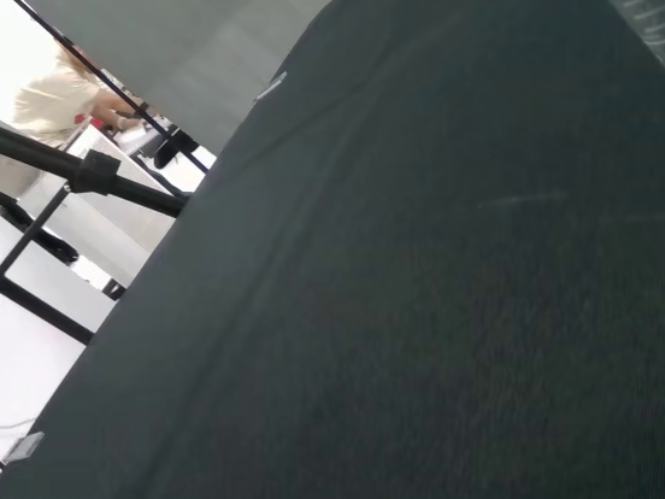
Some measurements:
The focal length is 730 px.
Give the depth of point column 558, row 34 relative to the camera. In centimetres, please. Answer: 32.7cm.
How far from the camera would you say point column 358, row 265 is in centimetres? Answer: 31.1cm.
which one is more distant point column 295, row 0 or point column 158, row 294 Answer: Point column 295, row 0.
dist point column 351, row 383 to point column 295, row 0 in centimetres? Answer: 176.0cm.
Depth reading at point column 154, row 340 in centimetres? Answer: 44.7cm.
Depth reading at point column 351, row 383 in centimetres? Answer: 25.1cm.
What's the depth of point column 337, row 440 in this frame in centimetres? Answer: 23.3cm.
